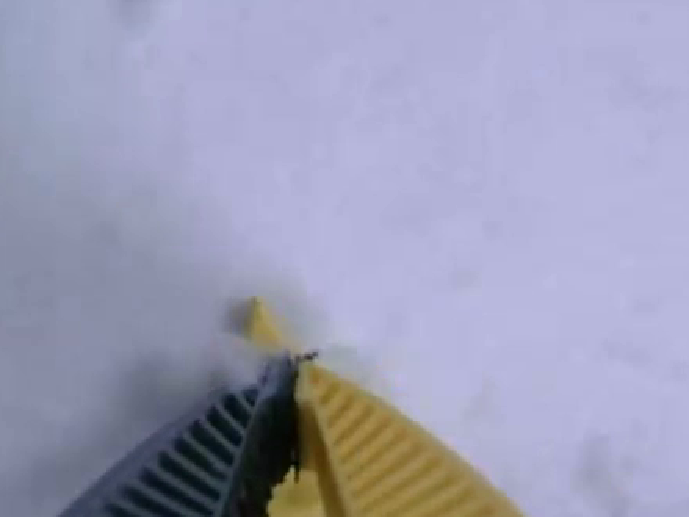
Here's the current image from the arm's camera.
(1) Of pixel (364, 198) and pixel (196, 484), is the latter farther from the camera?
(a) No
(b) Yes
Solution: a
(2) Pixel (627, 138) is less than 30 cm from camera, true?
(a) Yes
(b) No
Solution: a
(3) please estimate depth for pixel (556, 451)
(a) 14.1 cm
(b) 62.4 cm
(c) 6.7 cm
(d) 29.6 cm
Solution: a
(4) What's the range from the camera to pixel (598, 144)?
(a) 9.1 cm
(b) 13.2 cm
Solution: b
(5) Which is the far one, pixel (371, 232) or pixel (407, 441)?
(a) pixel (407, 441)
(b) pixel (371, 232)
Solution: b
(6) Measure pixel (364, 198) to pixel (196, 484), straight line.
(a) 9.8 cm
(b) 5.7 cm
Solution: b
